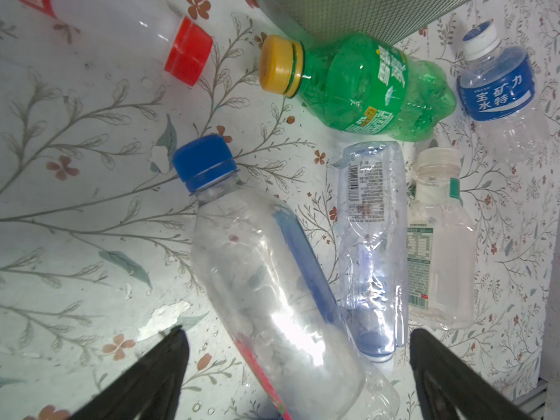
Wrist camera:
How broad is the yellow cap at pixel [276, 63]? Roughly 28 mm
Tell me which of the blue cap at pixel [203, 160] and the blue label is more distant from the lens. The blue label
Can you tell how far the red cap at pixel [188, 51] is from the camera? Roughly 130 mm
